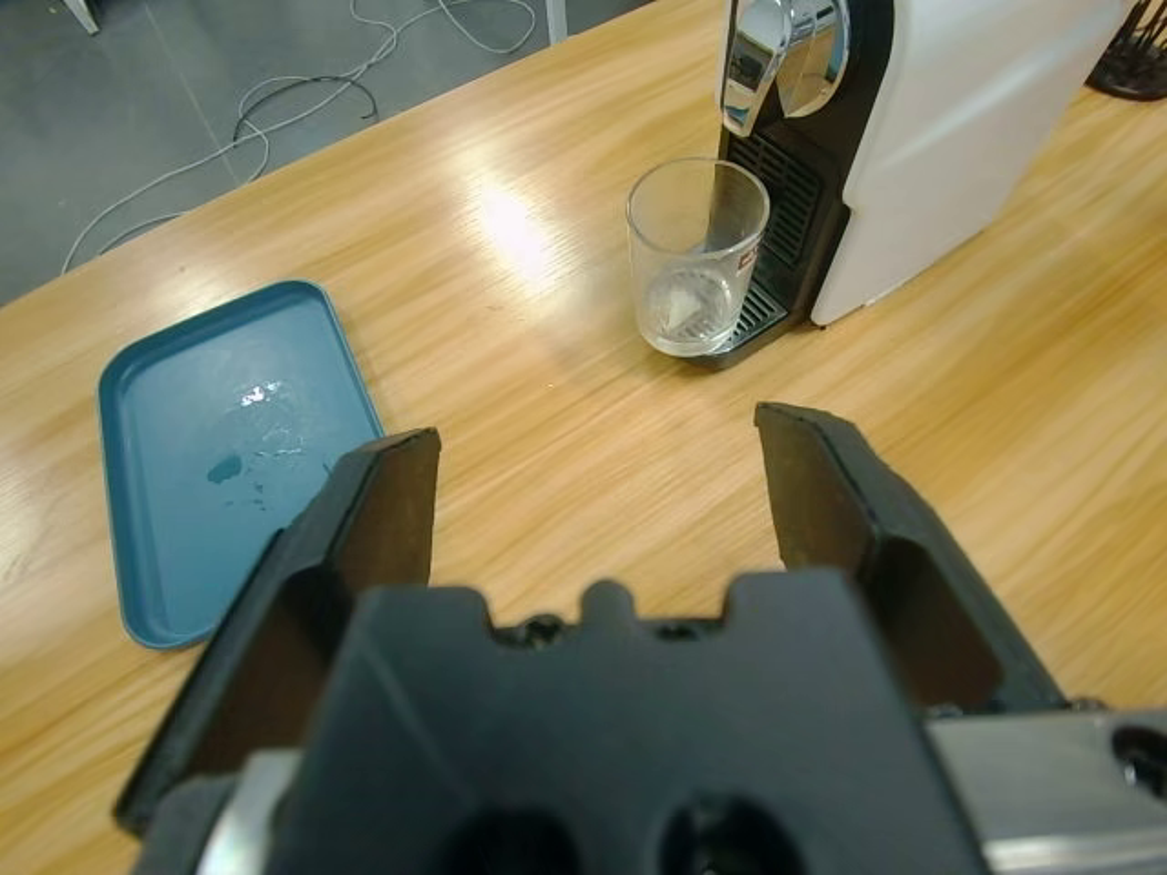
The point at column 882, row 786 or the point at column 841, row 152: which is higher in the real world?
the point at column 882, row 786
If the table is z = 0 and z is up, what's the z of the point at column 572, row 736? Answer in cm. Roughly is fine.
25 cm
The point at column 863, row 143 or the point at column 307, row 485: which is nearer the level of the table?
the point at column 307, row 485
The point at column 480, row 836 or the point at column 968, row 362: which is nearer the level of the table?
the point at column 968, row 362
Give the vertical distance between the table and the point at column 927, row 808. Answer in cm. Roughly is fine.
26 cm
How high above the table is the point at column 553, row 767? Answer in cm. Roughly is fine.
25 cm
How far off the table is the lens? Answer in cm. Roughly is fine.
30 cm
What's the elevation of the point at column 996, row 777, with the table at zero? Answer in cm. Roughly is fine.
25 cm
